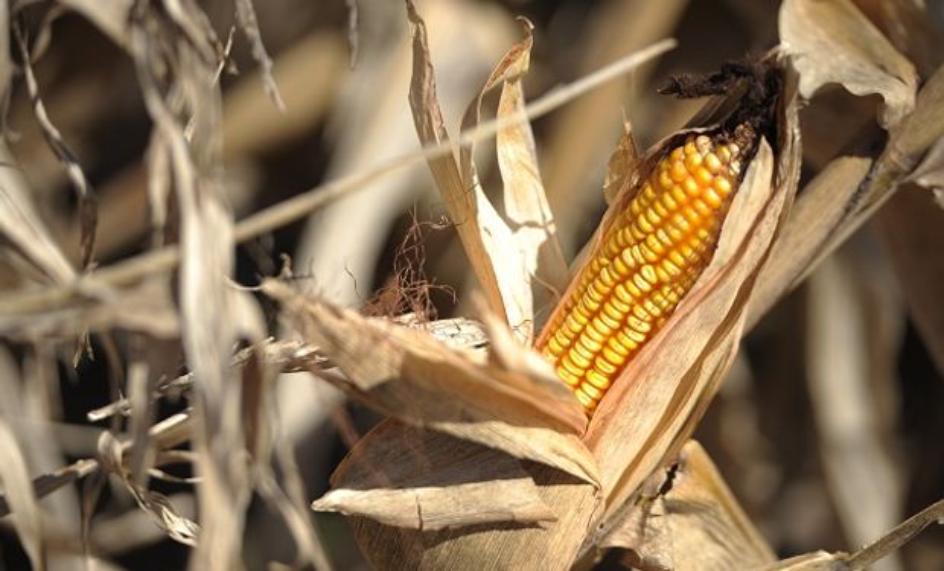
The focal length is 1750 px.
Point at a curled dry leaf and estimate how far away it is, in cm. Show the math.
Pixel: (442, 384)
Edge pixels: (262, 290), (591, 460)
Size in pixels = sqrt((591 - 262)**2 + (460 - 290)**2) = 370 px
True size ~ 14.7 cm
Distance from the camera = focal length * true size / size in pixels = 1750 * 14.7 / 370 = 69.5 cm
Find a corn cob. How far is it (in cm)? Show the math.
Pixel: (644, 264)
Edge pixels: (565, 379), (742, 124)
Size in pixels = sqrt((742 - 565)**2 + (379 - 124)**2) = 310 px
True size ~ 13.3 cm
Distance from the camera = focal length * true size / size in pixels = 1750 * 13.3 / 310 = 75.1 cm
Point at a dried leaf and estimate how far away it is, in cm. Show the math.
Pixel: (687, 344)
Edge pixels: (608, 497), (794, 156)
Size in pixels = sqrt((794 - 608)**2 + (497 - 156)**2) = 388 px
True size ~ 16.7 cm
Distance from the camera = focal length * true size / size in pixels = 1750 * 16.7 / 388 = 75.3 cm
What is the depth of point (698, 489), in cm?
82.5
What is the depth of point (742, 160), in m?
0.743
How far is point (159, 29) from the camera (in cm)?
67.2
